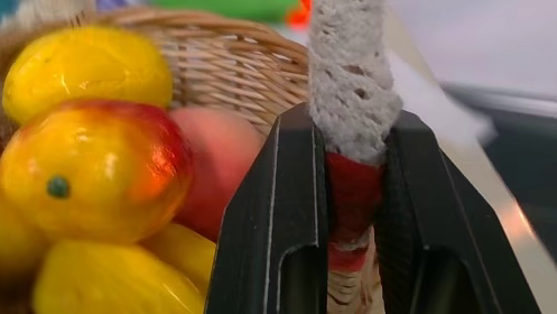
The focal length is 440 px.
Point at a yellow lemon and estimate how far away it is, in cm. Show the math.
Location: (84, 71)
Edges: (5, 81), (165, 61)
Span in the image = sqrt((165 - 5)^2 + (81 - 61)^2) = 161 px
True span ≈ 6.2 cm
Depth = focal length * true span / span in the image = 440 * 6.2 / 161 = 16.9 cm
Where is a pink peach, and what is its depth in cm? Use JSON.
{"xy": [223, 155], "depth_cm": 18.3}
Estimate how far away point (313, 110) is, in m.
0.077
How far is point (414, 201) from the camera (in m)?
0.064
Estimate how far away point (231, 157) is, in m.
0.186
